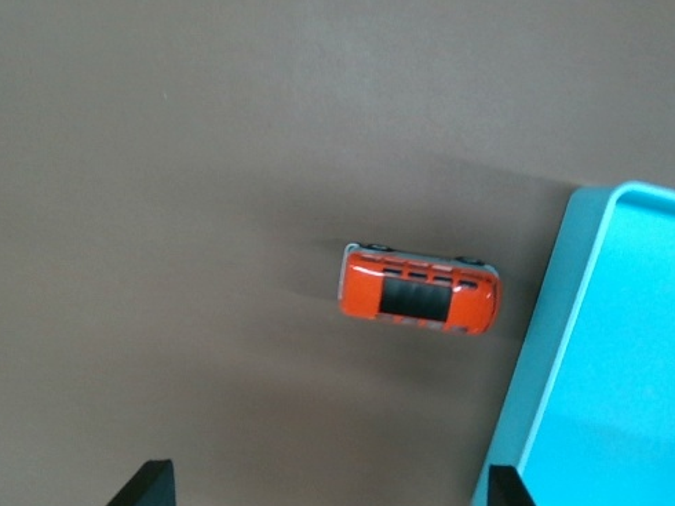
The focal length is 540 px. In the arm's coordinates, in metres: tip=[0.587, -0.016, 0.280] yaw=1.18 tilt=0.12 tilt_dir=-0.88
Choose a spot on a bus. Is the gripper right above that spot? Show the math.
Bus: pixel (420, 292)
Where the gripper would land: (370, 300)
Gap right in the image ≈ 0.034 m
Gap up in the image ≈ 0.006 m
Image right, in the arm's axes = (cos(yaw), sin(yaw)) = (cos(1.18), sin(1.18)) = (0.381, 0.925)
Image up, in the arm's axes = (-sin(yaw), cos(yaw)) = (-0.925, 0.381)
Move = gap right × image right + gap up × image up = 0.034 × (0.381, 0.925) + 0.006 × (-0.925, 0.381) = (0.007, 0.034) m
New position = tip + move = (0.587, -0.016) + (0.007, 0.034) = (0.594, 0.018) m
Distance to move = √(0.007² + 0.034²) = 0.035 m
Lined up (within 0.02 m)? 0.035 ≥ 0.02, so no
